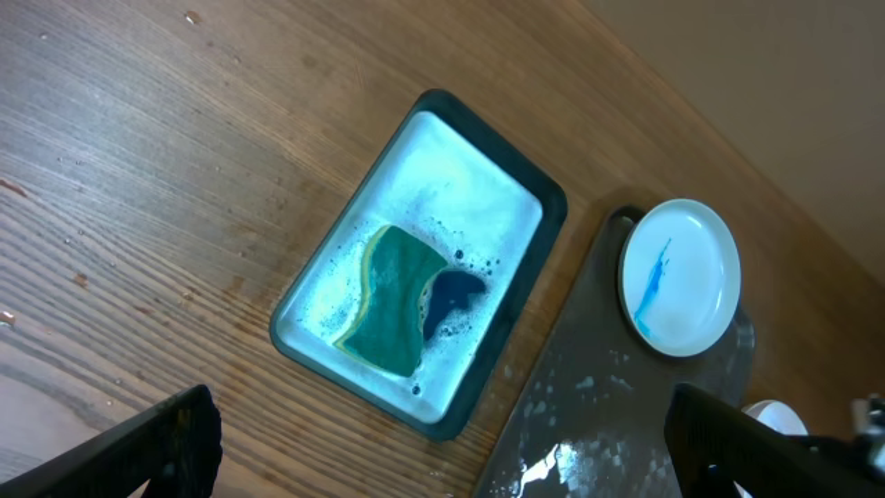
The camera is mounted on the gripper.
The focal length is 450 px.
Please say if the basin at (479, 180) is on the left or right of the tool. My answer: right.
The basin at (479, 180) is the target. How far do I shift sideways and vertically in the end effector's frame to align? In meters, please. The gripper should go 0.04 meters right and 0.06 meters down.
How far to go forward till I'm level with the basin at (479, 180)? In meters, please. Roughly 0.37 meters.
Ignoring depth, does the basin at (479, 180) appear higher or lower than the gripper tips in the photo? In the photo, the basin at (479, 180) appears higher than the gripper tips.
